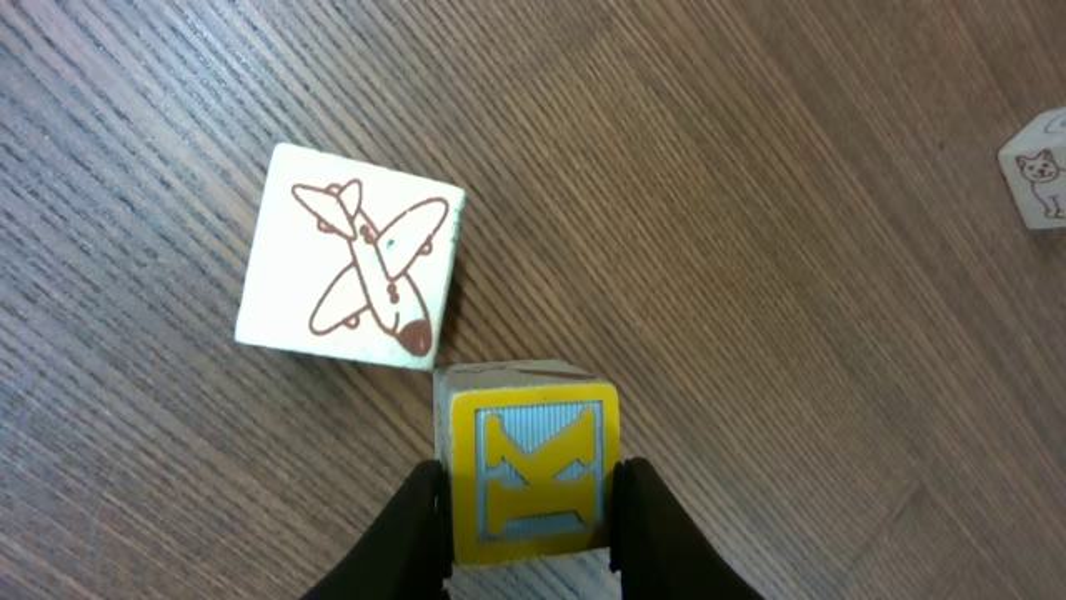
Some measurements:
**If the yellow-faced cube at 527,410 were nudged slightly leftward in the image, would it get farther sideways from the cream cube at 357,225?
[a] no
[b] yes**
[a] no

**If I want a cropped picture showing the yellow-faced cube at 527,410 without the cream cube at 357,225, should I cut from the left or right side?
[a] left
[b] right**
[a] left

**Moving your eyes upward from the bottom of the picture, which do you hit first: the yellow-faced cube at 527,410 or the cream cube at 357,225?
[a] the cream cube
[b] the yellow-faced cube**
[b] the yellow-faced cube

